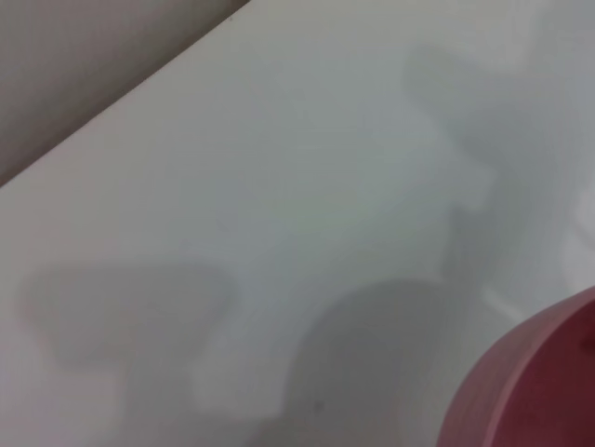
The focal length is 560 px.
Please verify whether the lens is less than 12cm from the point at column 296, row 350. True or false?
false
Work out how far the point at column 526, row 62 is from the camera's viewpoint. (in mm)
385
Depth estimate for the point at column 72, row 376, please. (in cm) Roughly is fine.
27
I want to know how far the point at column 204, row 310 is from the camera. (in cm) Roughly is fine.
29
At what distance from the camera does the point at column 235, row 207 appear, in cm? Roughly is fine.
32
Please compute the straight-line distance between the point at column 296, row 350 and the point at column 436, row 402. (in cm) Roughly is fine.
7
